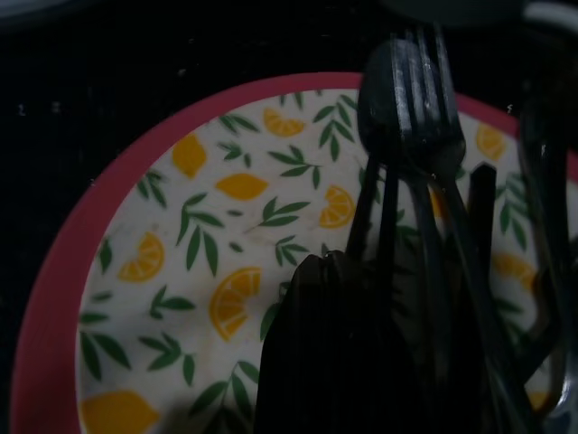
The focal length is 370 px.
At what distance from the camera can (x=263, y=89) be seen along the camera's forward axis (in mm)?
170

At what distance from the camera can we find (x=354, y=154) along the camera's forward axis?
6.32 inches

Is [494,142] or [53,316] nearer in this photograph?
[53,316]

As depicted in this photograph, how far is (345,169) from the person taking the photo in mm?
156

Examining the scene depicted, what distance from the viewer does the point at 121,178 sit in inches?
5.40

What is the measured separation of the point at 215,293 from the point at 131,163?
62 millimetres

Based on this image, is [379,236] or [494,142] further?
[494,142]

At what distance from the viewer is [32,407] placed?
0.10 meters

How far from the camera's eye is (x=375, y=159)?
150 mm

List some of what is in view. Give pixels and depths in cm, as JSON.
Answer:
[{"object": "cutlery handles", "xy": [432, 244], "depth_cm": 11.5}]

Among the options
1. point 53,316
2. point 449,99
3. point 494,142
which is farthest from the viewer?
point 494,142

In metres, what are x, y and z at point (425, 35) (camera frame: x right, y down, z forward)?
(0.052, -0.070, 0.142)

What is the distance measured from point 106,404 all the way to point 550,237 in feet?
0.52

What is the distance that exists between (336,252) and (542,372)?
2.98 inches

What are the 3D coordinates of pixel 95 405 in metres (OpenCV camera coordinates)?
(-0.055, 0.053, 0.100)

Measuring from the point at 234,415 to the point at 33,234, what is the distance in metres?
0.10

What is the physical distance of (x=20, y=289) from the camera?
5.13 inches

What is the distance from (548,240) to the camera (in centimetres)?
13.6
